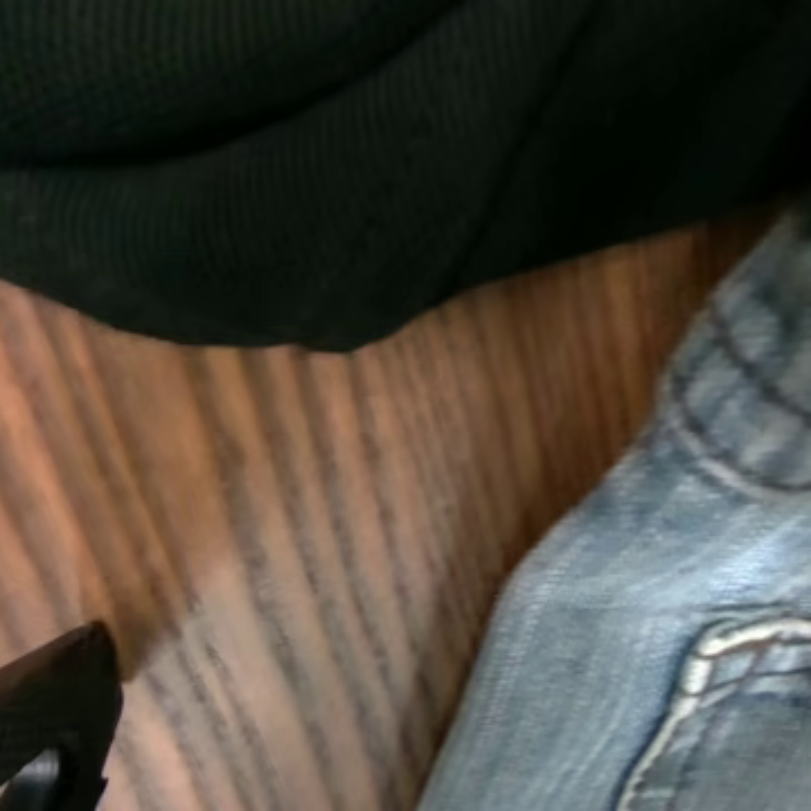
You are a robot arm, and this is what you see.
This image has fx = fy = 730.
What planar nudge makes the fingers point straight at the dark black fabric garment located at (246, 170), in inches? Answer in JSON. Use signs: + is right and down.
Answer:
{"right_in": -0.7, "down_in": -2.5}
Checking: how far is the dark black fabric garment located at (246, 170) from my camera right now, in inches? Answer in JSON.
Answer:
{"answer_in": 2.4}
